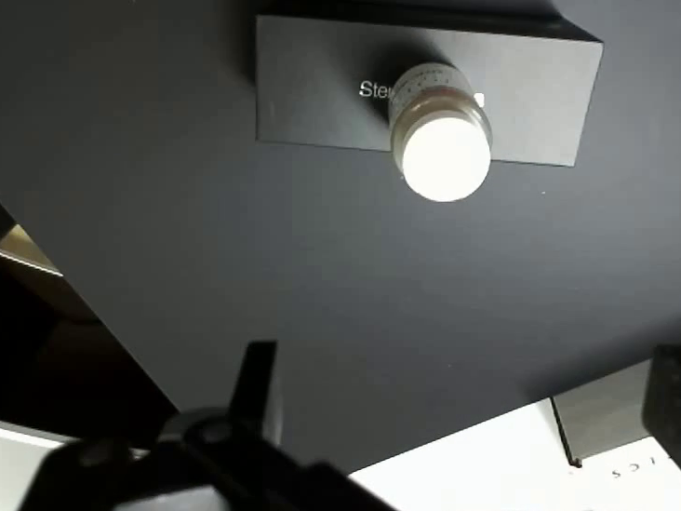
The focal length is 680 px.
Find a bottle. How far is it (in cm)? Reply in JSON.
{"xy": [444, 140], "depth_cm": 31.1}
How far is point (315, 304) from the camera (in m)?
0.608
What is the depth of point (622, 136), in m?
0.517
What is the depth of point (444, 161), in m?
0.316
